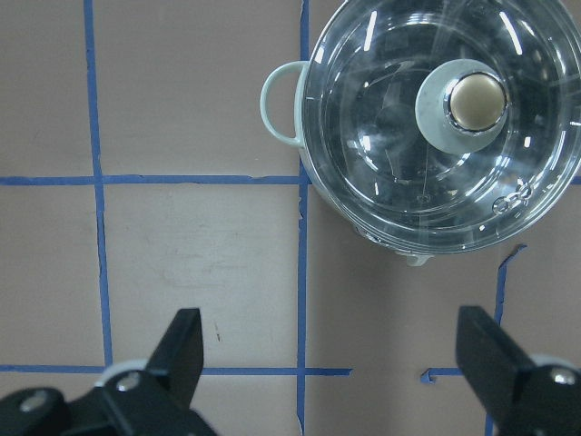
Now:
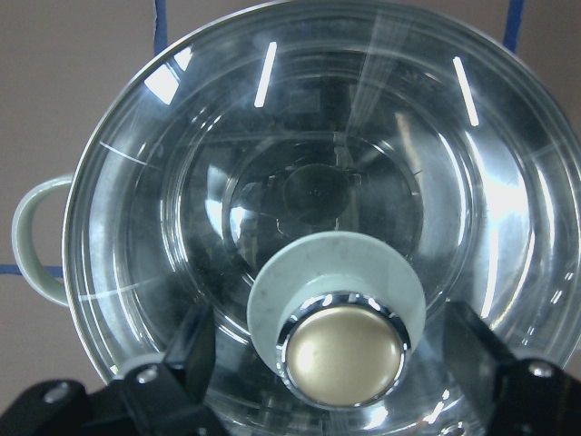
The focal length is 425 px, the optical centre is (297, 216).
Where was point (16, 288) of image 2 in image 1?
[189, 194]
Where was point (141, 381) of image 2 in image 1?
on the gripper
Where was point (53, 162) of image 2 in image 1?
[226, 100]
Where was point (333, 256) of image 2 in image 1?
[460, 69]
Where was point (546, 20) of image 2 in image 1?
out of view
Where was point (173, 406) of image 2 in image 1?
on the gripper
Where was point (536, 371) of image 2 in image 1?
on the gripper
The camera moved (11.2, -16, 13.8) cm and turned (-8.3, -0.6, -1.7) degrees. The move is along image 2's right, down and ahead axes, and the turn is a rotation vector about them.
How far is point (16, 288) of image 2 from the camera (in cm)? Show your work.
In image 1: (189, 194)
Lens distortion: small
With the camera's turn undone = (189, 194) rotated by (8.3, 0.6, 1.7) degrees = (193, 128)
Shift in x = 193 - 16 = 177 px
Pixels from centre = 193 - 297 = -104 px
Depth = (focal length * move right - pixels from centre * move ahead) / shift = (425 * 11.2 - (-104) * 13.8) / 177 = (4760 - (-1435.2)) / 177 = 6195.2 / 177 = 35.0 cm
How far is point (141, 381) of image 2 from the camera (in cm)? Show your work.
In image 1: it moves with the camera, so can't triangulate
Depth by eye ≈ 9.9 cm
